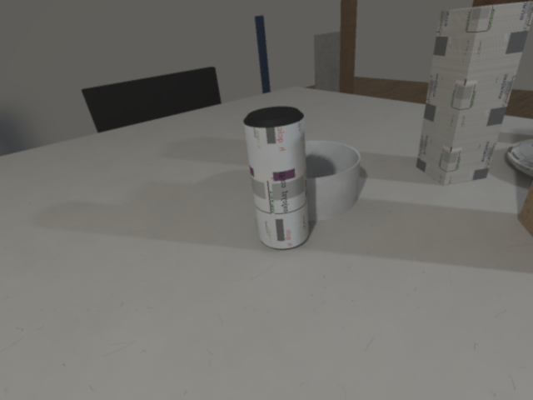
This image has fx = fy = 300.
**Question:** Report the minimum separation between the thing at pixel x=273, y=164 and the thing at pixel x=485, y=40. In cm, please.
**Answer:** 20cm.

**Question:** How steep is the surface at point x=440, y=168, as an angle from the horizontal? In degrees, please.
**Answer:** 90°.

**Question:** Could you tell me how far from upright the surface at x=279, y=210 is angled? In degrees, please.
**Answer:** 0°.

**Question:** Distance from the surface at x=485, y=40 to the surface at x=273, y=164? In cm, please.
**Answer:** 26cm.

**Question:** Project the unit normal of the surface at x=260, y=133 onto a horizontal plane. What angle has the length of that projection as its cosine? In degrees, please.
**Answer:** 0°.

